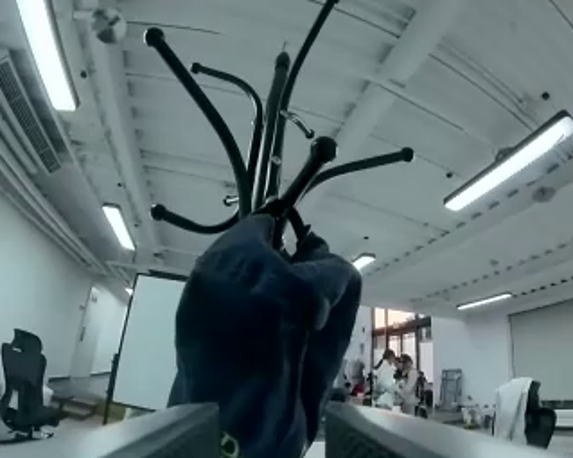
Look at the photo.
Input: Can you estimate how far the spot at (264, 343) is from the point at (157, 396) (m)? Answer in a sentence.
Output: I'd say 1.78 m.
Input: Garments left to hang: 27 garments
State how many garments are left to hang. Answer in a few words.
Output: 27 garments
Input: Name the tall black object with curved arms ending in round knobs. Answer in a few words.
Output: a coat rack
Input: Between the point at (17, 286) and the spot at (264, 343), what's closest to the camera? Answer in a sentence.
Output: That would be the spot at (264, 343).
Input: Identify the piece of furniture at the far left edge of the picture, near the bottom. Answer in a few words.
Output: a black office chair
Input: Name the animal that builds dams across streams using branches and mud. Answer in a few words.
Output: the beaver
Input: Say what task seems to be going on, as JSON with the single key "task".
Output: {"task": "handling a dark garment on a coat rack"}
Input: distance from the point at (17, 286) to the point at (171, 250) (m)? Tell me briefly.
Output: 2.30 m or so.
Input: Not the pixel distance, the real one: how far is the point at (38, 245) from the point at (421, 70) (m)? Tell me briefly.
Output: Roughly 4.69 m in a straight line.
